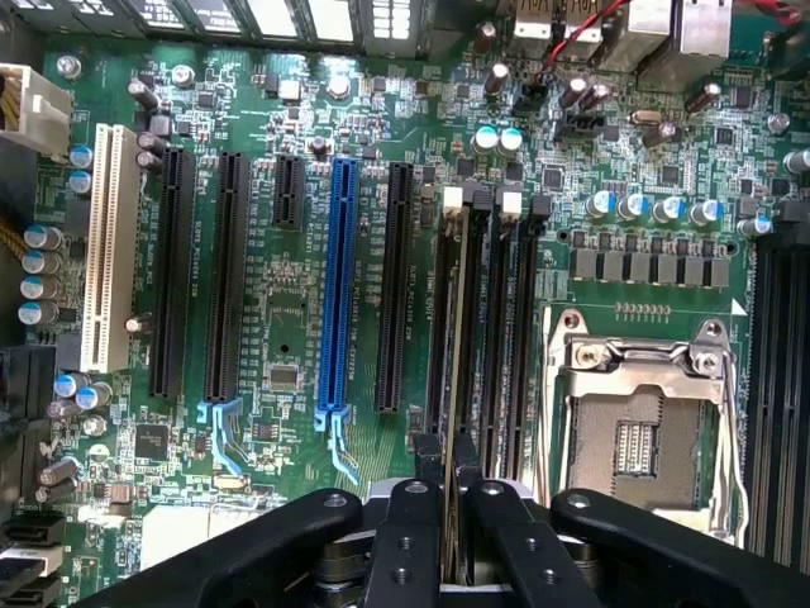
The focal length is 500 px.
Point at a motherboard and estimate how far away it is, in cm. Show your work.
Location: (349, 256)
Edges: (26, 322), (753, 298)
Span in the image = √((753 - 26)² + (322 - 298)²) = 727 px
Real span ≈ 27.0 cm
Depth = focal length × real span / span in the image = 500 × 27.0 / 727 = 18.6 cm
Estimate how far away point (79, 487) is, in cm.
18.3
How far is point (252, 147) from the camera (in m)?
0.186
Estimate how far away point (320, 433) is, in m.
0.186
